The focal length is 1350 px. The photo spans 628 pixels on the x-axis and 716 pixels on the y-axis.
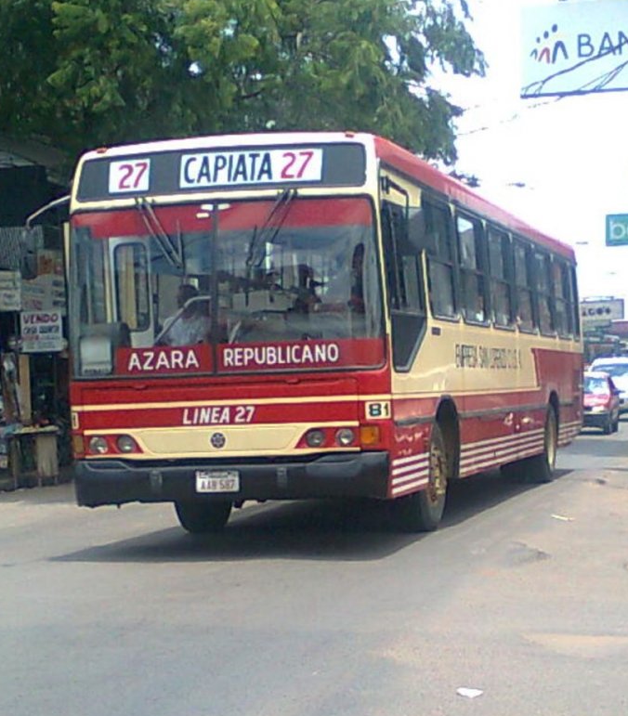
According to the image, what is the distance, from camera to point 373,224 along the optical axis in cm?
1067

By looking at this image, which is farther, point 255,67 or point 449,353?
point 255,67

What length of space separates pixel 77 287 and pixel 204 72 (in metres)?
6.96

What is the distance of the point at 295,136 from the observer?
433 inches

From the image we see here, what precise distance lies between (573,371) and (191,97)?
7.18 m

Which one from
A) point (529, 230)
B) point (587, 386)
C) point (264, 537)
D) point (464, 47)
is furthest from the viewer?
point (587, 386)

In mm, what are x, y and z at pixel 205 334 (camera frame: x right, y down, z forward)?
(-863, -185, 10764)

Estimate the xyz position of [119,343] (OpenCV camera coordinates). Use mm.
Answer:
(-1580, -121, 10966)

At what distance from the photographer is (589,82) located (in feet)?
64.4

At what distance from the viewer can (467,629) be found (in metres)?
8.17

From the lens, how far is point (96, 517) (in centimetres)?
1560

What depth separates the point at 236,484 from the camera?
10.7 metres

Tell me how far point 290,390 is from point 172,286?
1.27m

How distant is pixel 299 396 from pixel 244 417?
480mm

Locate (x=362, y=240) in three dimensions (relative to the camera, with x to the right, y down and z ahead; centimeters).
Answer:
(38, -93, 1063)

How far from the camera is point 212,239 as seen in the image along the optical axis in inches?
424

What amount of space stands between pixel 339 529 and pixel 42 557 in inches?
112

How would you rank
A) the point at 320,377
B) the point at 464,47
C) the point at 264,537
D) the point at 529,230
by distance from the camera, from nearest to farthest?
the point at 320,377, the point at 264,537, the point at 529,230, the point at 464,47

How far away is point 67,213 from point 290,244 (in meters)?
2.38

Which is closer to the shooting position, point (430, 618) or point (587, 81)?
point (430, 618)

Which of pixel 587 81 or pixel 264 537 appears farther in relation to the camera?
pixel 587 81

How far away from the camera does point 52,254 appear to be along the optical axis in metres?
20.8

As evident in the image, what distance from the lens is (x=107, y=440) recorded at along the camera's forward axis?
36.1 ft
